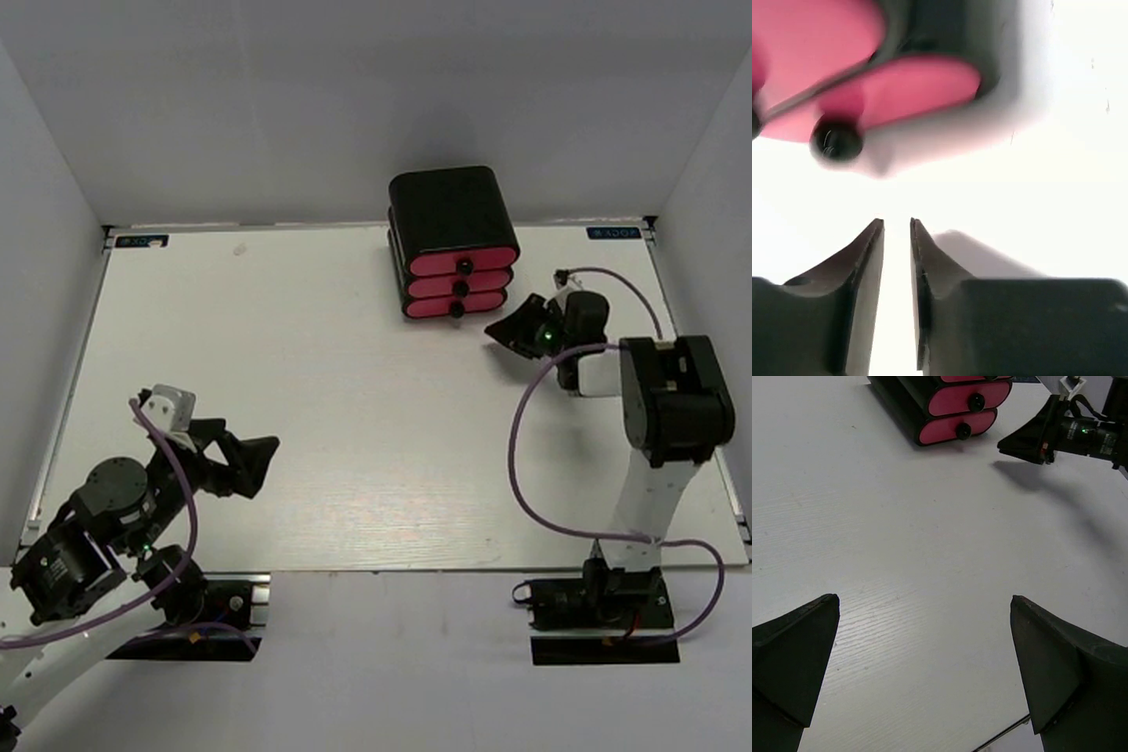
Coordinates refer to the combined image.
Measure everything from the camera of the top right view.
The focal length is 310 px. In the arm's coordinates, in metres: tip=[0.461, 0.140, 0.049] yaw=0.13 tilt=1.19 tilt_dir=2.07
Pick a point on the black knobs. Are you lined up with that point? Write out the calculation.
Black knobs: pixel (836, 141)
Going straight down, the gripper lands at: (936, 229)
Offset right in the picture ≈ -0.041 m
Offset up in the picture ≈ 0.050 m
Picture right, in the arm's axes = (cos(yaw), sin(yaw)) = (cos(0.13), sin(0.13)) = (0.992, 0.130)
Picture up, in the arm's axes = (-sin(yaw), cos(yaw)) = (-0.130, 0.992)
Move = offset right × picture right + offset up × picture up = -0.041 × (0.992, 0.130) + 0.050 × (-0.130, 0.992) = (-0.047, 0.044) m
Target = tip + move = (0.461, 0.140) + (-0.047, 0.044) = (0.414, 0.184) m
Length of the move = √((-0.047)² + 0.044²) = 0.064 m
Lined up (within 0.02 m)? 0.064 ≥ 0.02, so no
